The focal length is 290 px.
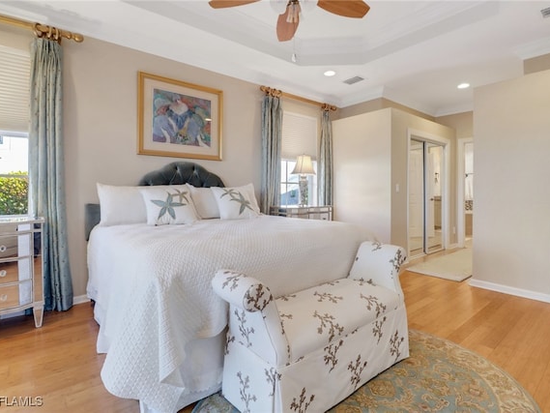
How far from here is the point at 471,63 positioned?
357cm

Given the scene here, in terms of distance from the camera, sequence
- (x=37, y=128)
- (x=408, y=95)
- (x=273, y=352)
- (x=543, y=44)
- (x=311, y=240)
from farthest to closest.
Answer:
1. (x=408, y=95)
2. (x=543, y=44)
3. (x=37, y=128)
4. (x=311, y=240)
5. (x=273, y=352)

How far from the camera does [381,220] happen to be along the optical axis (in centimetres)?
418

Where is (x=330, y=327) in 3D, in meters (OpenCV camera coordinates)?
(0.27, 0.59, 1.39)

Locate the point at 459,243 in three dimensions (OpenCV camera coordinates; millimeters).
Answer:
(3585, 714, 5425)

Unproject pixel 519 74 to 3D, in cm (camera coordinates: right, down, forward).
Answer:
(343, -184, 390)

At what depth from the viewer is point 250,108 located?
4016mm

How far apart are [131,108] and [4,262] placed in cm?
178

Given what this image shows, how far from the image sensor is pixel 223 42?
3.14 metres

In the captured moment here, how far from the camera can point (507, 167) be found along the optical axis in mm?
3056

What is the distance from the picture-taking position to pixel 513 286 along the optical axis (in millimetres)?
3017

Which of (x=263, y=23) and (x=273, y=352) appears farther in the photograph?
(x=263, y=23)

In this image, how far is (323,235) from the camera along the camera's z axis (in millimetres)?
2078

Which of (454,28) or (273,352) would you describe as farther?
(454,28)

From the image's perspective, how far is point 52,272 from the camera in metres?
2.65

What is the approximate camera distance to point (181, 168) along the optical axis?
11.0 ft

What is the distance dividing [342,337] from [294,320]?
0.93 feet

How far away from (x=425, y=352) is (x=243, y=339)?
4.35 feet

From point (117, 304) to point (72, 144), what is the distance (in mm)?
2027

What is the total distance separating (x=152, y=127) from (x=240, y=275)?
101 inches

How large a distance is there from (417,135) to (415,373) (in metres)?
3.85

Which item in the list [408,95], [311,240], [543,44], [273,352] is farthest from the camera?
[408,95]

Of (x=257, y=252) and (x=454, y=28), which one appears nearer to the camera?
(x=257, y=252)
